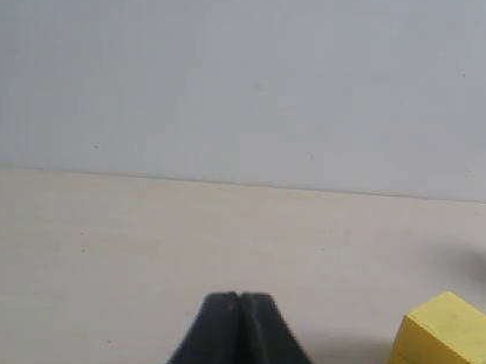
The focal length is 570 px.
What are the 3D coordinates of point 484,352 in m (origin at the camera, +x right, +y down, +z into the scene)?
(0.168, 0.119, 0.406)

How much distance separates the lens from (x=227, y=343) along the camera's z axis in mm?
93

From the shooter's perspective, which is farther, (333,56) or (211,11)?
(333,56)

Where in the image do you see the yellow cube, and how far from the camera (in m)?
(449, 356), 0.407 m

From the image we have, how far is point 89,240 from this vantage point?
21.50 inches

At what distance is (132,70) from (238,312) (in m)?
0.536

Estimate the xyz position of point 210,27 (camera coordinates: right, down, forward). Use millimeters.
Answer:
(-34, -160, 597)

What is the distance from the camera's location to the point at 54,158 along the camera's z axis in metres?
0.644

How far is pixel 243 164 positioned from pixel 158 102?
0.125 meters

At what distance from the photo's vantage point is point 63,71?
1.964 ft

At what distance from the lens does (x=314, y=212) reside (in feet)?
2.179

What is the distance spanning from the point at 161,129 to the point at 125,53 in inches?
3.65

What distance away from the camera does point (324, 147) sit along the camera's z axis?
27.00 inches

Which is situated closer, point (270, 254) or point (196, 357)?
point (196, 357)

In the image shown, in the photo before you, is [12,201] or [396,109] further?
[396,109]

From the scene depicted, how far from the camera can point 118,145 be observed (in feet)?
2.123

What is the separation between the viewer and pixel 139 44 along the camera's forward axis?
59.5cm

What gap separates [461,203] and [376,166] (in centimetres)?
13.0
